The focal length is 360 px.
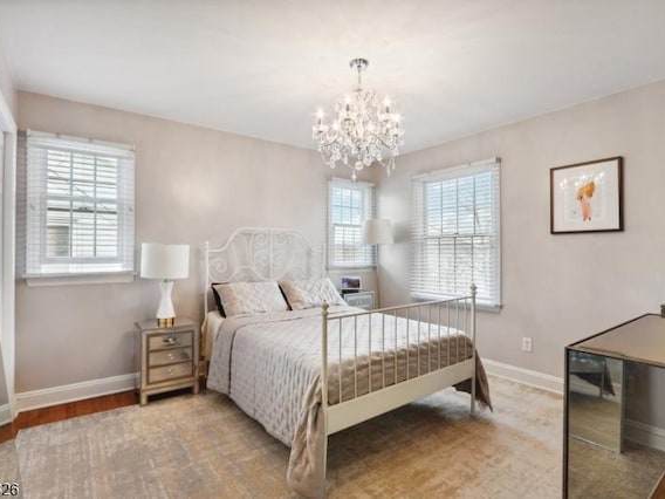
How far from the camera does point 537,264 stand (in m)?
3.35

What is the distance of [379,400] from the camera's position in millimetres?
2143

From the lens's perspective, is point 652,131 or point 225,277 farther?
point 225,277

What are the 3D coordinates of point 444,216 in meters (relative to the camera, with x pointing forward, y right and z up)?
(4.13, 1.28, 0.38)

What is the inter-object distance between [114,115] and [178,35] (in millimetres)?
1498

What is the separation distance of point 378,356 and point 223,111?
8.37 ft

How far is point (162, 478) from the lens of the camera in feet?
6.45

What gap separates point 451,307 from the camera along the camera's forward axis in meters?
4.00

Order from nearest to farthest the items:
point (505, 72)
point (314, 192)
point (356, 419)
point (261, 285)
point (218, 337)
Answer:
point (356, 419)
point (505, 72)
point (218, 337)
point (261, 285)
point (314, 192)

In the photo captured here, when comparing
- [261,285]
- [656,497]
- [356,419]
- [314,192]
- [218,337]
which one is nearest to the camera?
[656,497]

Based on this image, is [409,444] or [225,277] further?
[225,277]

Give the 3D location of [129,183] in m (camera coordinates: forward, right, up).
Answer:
(3.25, -1.85, 0.60)

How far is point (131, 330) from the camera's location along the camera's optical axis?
3255 mm

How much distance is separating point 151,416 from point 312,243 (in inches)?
96.0

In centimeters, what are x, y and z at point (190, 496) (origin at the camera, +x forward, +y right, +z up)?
(183, -73, -126)

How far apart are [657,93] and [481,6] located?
183cm

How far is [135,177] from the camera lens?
3.27m

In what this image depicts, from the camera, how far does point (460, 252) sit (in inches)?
156

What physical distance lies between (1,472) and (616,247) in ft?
12.5

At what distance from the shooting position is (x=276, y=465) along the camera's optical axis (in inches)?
82.7

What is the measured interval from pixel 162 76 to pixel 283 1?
4.22 feet

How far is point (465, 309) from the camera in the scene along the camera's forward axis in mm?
3817

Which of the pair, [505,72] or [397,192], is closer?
[505,72]
